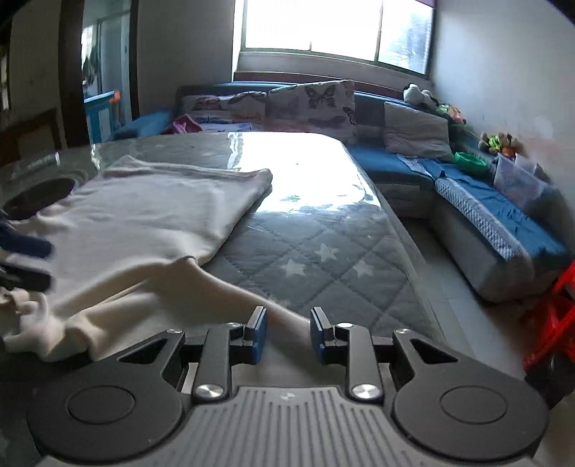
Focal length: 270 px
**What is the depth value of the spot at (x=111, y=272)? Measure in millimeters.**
Its depth is about 194 mm.

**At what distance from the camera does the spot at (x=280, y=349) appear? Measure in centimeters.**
About 14.8 cm from the camera.

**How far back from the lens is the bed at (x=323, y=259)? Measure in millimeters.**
It's about 245 mm away.

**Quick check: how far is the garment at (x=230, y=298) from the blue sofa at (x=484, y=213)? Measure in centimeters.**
I'd say 137.9 cm.

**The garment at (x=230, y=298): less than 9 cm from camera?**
No

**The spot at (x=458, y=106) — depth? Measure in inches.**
It's about 74.1 in away.

